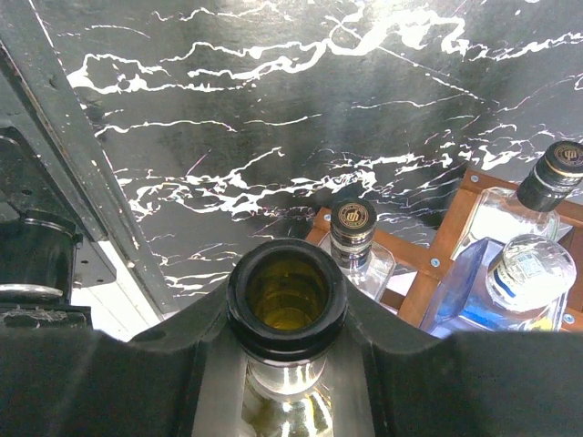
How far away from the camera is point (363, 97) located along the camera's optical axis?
0.816 ft

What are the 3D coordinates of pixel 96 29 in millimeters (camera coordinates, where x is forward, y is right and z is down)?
(173, -96, -95)

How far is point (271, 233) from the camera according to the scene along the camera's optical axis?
0.37 metres

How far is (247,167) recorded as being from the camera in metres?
0.28

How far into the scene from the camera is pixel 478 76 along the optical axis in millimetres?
257

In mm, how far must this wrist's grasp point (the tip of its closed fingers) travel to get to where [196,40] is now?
133

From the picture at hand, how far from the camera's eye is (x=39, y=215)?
0.26 meters

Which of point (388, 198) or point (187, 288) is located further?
point (187, 288)

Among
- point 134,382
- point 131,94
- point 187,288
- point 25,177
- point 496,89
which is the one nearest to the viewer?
point 134,382

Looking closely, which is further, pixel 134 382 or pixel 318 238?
pixel 318 238

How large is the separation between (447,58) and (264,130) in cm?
13.3

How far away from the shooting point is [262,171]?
289 millimetres

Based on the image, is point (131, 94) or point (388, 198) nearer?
point (131, 94)

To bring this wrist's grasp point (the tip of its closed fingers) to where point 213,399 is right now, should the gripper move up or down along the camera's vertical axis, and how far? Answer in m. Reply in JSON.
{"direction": "down", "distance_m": 0.019}

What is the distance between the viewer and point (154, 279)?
0.41m

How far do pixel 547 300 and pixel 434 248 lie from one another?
0.14 metres

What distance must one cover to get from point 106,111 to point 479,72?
0.25 m

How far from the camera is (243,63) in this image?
8.12 inches

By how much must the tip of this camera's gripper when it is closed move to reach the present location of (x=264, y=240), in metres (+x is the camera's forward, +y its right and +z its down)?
(0.230, -0.028, 0.000)

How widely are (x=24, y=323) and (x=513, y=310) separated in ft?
0.91

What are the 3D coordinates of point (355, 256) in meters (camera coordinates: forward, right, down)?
(0.245, 0.044, 0.023)

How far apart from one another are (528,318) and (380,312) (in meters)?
0.16

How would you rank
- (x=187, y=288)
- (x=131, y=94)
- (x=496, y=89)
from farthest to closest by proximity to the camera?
(x=187, y=288) → (x=496, y=89) → (x=131, y=94)

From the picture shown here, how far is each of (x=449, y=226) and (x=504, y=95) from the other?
12.0 cm

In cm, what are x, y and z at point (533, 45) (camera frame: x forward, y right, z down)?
(24.6, 16.8, -12.3)

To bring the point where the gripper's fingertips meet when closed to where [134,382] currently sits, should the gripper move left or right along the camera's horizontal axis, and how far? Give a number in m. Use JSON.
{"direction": "left", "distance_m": 0.019}

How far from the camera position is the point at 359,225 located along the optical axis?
0.723 ft
